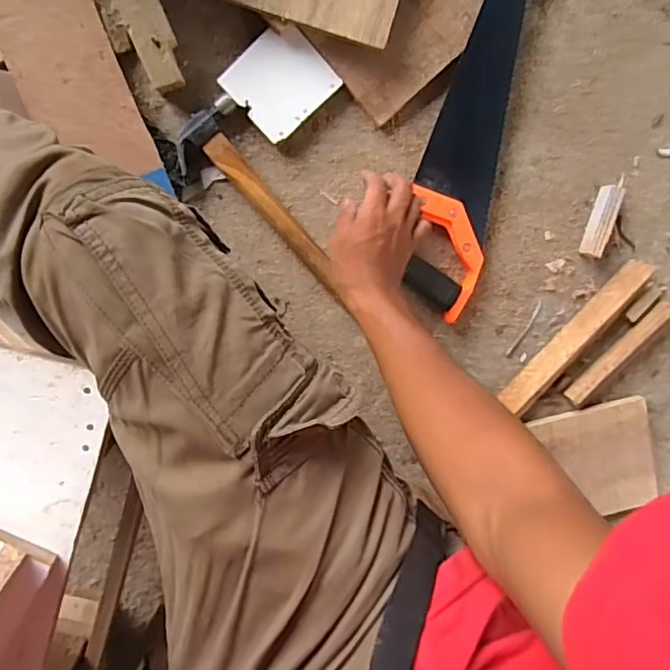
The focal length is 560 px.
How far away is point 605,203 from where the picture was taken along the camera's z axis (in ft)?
2.230

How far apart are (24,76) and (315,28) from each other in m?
0.302

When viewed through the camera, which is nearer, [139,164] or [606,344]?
[139,164]

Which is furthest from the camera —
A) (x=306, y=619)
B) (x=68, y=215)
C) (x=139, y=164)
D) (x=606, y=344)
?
(x=606, y=344)

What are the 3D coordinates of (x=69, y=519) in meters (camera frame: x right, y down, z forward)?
(-0.190, 0.131, 0.391)

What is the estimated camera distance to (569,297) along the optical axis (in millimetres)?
715

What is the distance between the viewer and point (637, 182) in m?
0.702

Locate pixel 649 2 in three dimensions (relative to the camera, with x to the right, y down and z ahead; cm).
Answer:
(36.2, -38.7, 66.1)

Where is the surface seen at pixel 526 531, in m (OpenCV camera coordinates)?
(0.106, 0.109, 0.333)

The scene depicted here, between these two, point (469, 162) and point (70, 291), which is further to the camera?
point (469, 162)

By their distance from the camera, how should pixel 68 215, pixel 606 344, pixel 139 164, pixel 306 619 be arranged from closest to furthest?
1. pixel 68 215
2. pixel 306 619
3. pixel 139 164
4. pixel 606 344

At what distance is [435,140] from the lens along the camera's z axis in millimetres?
628

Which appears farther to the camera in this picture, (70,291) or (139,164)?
(139,164)

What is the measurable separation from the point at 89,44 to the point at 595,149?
585mm

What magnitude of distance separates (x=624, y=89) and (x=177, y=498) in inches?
26.39

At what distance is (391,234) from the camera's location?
55.7 cm

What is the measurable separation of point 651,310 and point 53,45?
2.449 ft

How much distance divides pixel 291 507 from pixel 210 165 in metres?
0.410

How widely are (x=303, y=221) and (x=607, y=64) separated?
0.396m

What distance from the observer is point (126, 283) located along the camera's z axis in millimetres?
319

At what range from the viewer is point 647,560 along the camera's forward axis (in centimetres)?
26.5

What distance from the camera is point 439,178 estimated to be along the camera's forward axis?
2.106 ft

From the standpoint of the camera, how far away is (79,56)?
0.537 meters
